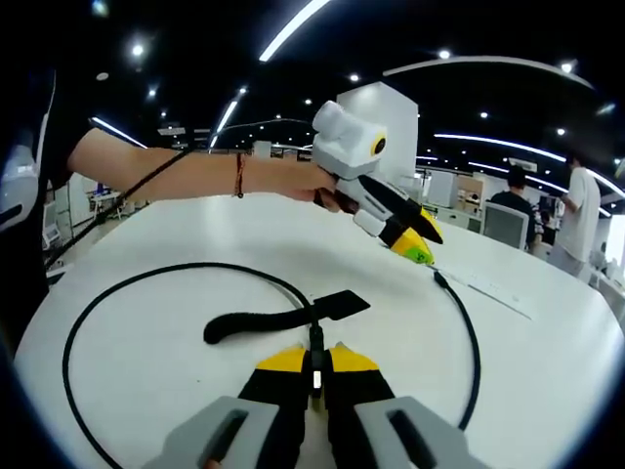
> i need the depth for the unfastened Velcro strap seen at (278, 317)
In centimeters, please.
around 15.2 centimeters
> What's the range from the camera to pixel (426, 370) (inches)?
around 4.2 inches
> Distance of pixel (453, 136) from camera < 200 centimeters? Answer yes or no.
no
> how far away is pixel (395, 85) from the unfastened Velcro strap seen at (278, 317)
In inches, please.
around 141.8 inches
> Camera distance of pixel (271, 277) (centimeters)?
around 21.0 centimeters
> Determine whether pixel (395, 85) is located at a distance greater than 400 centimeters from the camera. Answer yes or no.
no
